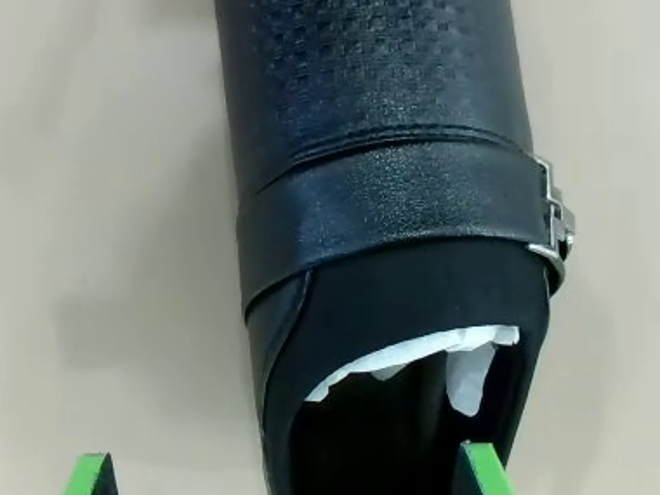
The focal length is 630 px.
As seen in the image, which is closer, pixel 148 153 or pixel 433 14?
pixel 433 14

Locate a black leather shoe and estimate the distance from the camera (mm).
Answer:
(374, 150), 132 mm

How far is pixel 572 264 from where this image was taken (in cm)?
23.6

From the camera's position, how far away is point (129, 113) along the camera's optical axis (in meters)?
0.193

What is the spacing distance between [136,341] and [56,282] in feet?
0.119

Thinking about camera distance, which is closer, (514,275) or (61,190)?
(514,275)

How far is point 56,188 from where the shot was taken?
19.6 centimetres

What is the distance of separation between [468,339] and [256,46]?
3.29 inches

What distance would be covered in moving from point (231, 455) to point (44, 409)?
0.077m

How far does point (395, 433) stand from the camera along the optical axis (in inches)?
6.60

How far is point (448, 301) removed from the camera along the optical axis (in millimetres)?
125

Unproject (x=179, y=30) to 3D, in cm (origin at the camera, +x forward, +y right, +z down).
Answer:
(18.7, -4.6, -6.9)

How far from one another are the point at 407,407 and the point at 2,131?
0.507ft

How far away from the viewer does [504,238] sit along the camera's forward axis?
0.131 m

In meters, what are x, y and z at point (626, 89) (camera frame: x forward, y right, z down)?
(0.216, 0.112, -0.060)

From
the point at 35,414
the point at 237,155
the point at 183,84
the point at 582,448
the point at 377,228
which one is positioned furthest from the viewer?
the point at 582,448

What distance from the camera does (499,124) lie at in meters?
0.140

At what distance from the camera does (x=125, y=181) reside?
0.200m
